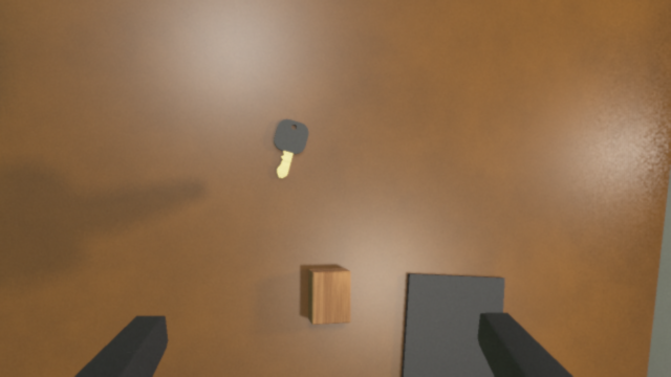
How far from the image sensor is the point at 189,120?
32.7cm

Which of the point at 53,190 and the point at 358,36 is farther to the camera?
the point at 358,36

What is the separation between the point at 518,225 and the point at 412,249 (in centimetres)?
9.5

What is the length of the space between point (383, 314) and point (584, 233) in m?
0.190

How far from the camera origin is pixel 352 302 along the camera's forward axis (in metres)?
0.349

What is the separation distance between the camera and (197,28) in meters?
0.330

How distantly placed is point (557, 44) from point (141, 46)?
333 mm

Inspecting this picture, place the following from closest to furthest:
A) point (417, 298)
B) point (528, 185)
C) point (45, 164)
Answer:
point (45, 164) < point (417, 298) < point (528, 185)

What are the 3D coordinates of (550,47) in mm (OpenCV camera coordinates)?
(183, -120, 395)

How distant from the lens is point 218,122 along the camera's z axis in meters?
0.331

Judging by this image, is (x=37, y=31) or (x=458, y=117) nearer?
(x=37, y=31)

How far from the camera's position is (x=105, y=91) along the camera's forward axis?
1.034ft

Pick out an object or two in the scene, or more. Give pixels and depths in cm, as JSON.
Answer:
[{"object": "key", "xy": [289, 142], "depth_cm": 33.9}, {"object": "block", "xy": [329, 295], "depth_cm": 32.6}, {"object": "tile", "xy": [448, 324], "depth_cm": 36.1}]

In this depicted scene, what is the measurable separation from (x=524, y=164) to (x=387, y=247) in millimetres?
137

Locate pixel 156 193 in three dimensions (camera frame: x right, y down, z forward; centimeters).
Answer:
(-12.3, 0.3, 32.0)

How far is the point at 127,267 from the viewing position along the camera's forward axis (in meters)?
0.315

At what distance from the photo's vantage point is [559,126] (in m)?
0.395

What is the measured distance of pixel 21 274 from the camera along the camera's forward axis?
300 millimetres
